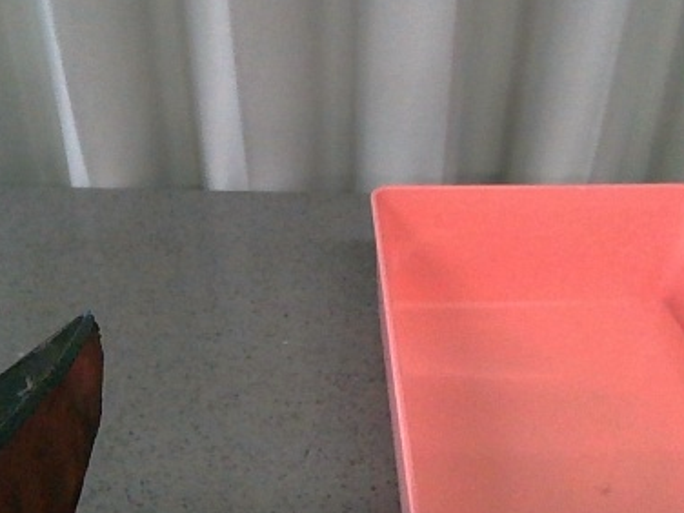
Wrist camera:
Question: can u tell if the bin seen at [568, 370] is left or right of gripper
Answer: Right

Question: tcp to the bin seen at [568, 370] along the approach axis, how far
I need it in centimeters.
Answer: 28.6 centimetres

